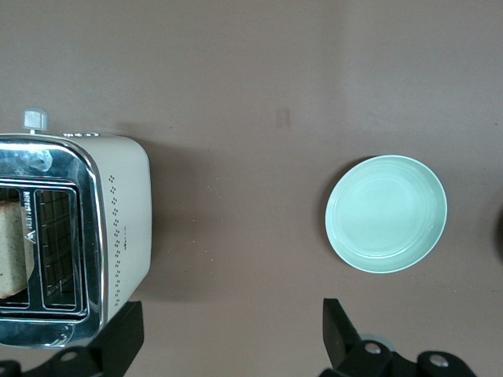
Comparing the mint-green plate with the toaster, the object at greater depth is the mint-green plate.
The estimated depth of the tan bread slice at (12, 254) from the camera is 33.1 centimetres.
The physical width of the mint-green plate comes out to 19.9 centimetres.
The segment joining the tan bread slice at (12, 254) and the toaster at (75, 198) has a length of 9.9 centimetres.
